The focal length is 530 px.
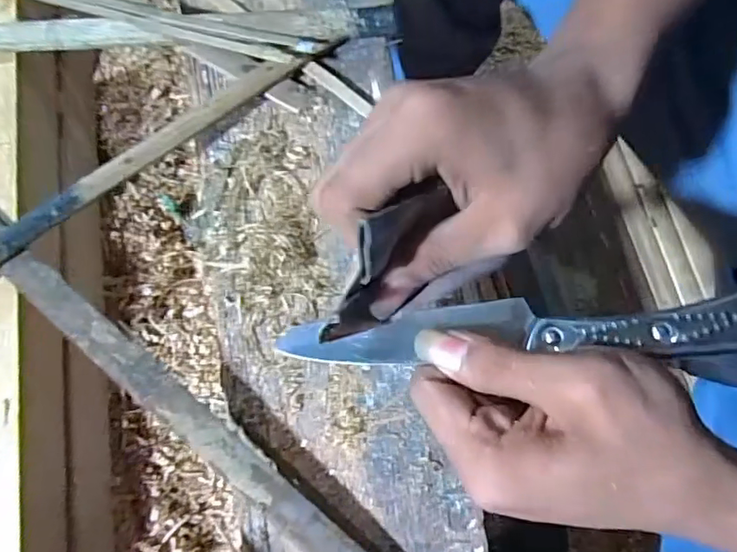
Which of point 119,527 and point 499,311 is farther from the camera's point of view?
point 119,527

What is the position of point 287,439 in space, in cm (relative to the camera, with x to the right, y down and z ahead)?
(-4.4, 8.9, 28.7)

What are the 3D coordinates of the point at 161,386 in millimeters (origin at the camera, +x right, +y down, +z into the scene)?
(-107, 57, 276)

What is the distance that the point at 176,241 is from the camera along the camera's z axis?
68.3 cm

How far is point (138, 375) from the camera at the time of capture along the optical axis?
0.280 meters

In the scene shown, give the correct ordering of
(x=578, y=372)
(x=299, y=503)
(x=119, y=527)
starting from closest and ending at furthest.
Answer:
(x=578, y=372) → (x=299, y=503) → (x=119, y=527)

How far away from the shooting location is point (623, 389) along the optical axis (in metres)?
0.180

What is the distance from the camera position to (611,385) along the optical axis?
180 mm

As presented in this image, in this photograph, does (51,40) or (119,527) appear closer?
(51,40)

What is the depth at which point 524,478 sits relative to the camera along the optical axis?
0.185 metres

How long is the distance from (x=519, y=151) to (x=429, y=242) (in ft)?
0.160

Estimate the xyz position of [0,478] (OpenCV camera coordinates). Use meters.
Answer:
(-0.194, 0.107, 0.282)

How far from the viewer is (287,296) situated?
30.1 centimetres

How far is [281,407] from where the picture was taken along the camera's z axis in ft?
0.956

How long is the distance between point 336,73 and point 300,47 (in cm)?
2.6

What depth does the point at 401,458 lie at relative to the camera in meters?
0.280

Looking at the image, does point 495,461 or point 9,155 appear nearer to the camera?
point 495,461

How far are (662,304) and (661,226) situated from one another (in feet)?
0.238

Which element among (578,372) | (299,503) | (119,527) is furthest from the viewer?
(119,527)

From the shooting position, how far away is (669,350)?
195mm

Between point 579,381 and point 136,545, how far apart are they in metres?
0.562

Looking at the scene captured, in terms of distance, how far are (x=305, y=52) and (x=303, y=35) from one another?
10 mm

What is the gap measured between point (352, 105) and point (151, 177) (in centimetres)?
46.9
